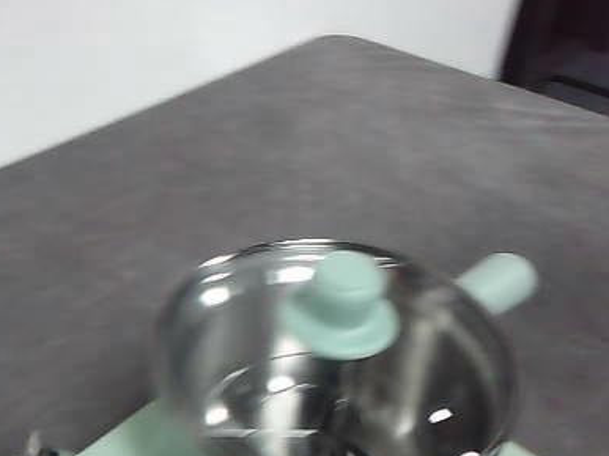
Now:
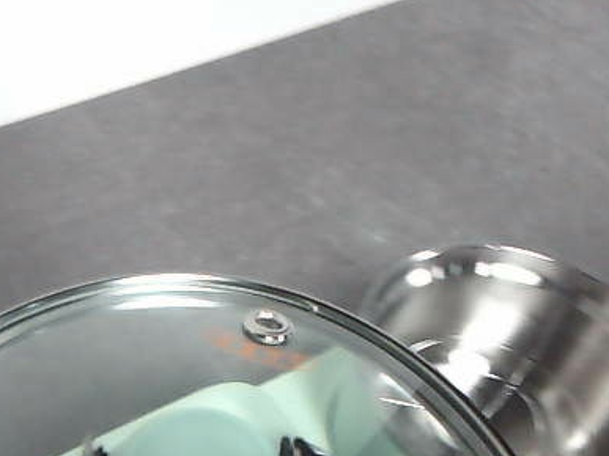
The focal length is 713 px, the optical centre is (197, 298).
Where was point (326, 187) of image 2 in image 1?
[136, 259]
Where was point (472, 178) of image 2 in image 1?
[279, 226]
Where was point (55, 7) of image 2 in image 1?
out of view
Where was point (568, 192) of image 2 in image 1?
[370, 223]
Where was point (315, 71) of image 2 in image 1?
[113, 160]
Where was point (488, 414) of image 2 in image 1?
[316, 427]
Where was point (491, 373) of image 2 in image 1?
[309, 383]
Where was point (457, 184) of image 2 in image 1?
[265, 234]
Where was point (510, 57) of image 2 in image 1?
[295, 122]
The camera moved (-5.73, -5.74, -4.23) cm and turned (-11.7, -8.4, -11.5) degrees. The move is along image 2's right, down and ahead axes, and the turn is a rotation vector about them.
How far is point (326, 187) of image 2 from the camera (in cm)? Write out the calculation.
Same point in image 1: (136, 259)
Lens distortion: small
With the camera's turn undone = (136, 259) rotated by (11.7, 8.4, 11.5) degrees = (264, 109)
Parallax in y = 109 - 187 = -78 px
Pixels from centre = 109 - 298 = -189 px
Depth = (focal length * move down - pixels from centre * move ahead) / parallax = (713 * (-5.74) - (-189) * (-4.23)) / (-78) = (-4092.62 - 799.47) / (-78) = -4892.09 / (-78) = 62.7 cm
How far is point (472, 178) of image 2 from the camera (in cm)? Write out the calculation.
Same point in image 1: (279, 226)
Lens distortion: small
With the camera's turn undone = (279, 226) rotated by (11.7, 8.4, 11.5) degrees = (422, 100)
Parallax in y = 100 - 178 = -78 px
Pixels from centre = 100 - 298 = -198 px
Depth = (focal length * move down - pixels from centre * move ahead) / parallax = (713 * (-5.74) - (-198) * (-4.23)) / (-78) = (-4092.62 - 837.54) / (-78) = -4930.16 / (-78) = 63.2 cm
